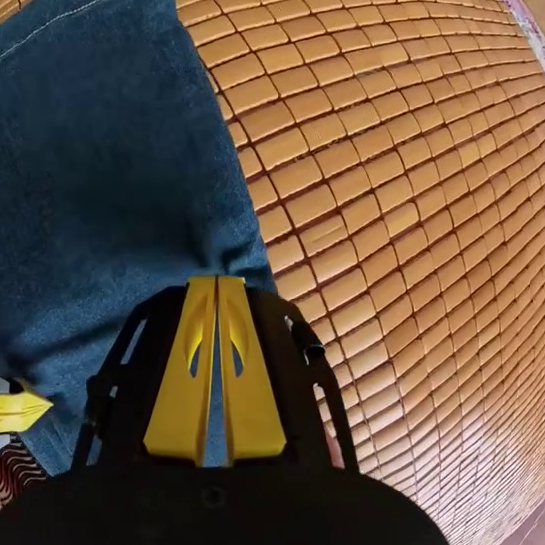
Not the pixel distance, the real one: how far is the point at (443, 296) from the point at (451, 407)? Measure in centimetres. approx. 13.2 centimetres
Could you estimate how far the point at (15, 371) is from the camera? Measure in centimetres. approx. 14.8 centimetres
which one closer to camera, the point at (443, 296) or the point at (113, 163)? the point at (113, 163)
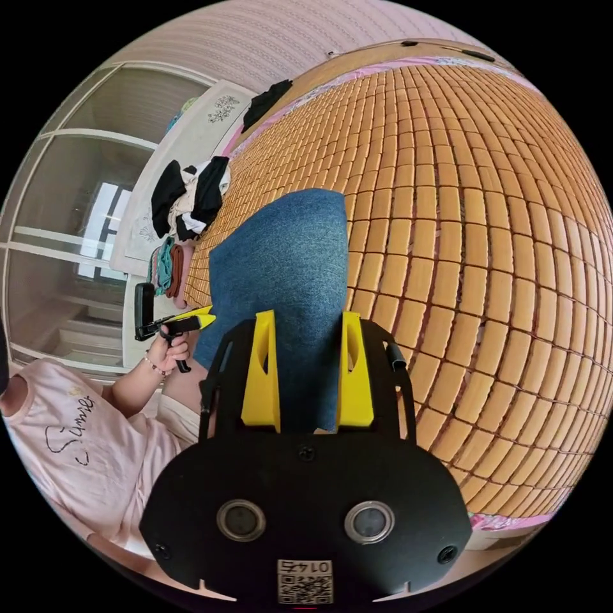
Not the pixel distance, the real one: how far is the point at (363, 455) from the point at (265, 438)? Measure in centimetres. approx. 3.0 centimetres
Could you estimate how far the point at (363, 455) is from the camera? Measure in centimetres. approx. 4.3 centimetres
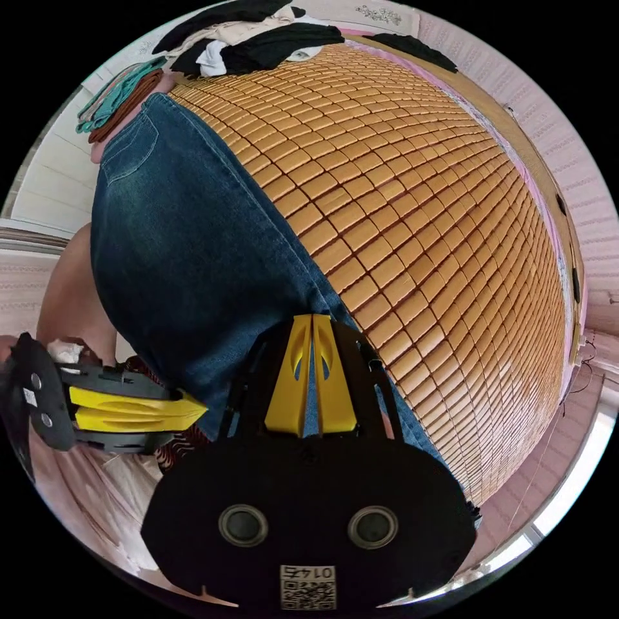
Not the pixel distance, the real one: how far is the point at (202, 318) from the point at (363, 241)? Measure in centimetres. approx. 18.2 centimetres
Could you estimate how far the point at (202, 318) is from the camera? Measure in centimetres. approx. 16.5 centimetres
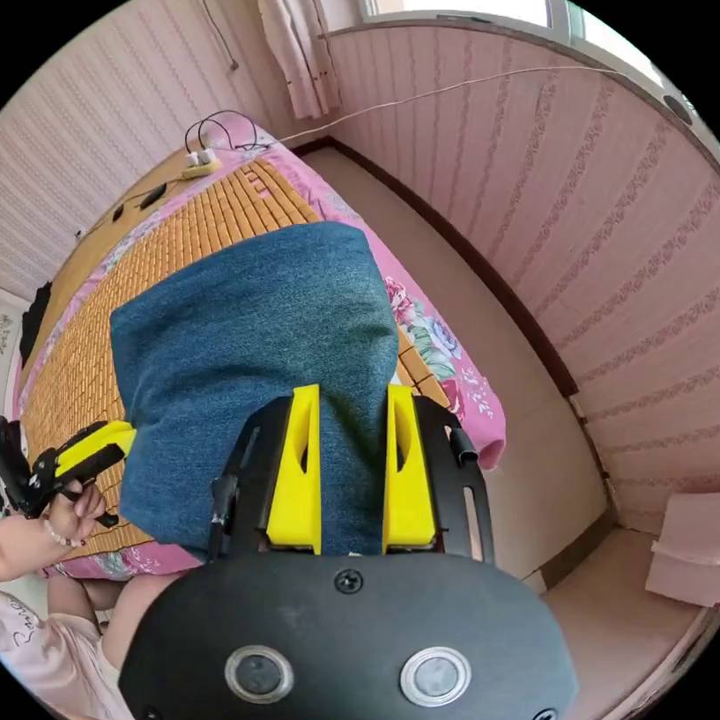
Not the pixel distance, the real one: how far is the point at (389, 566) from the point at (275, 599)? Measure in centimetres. approx. 2.6 centimetres
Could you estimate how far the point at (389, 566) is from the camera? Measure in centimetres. approx. 4.2 centimetres
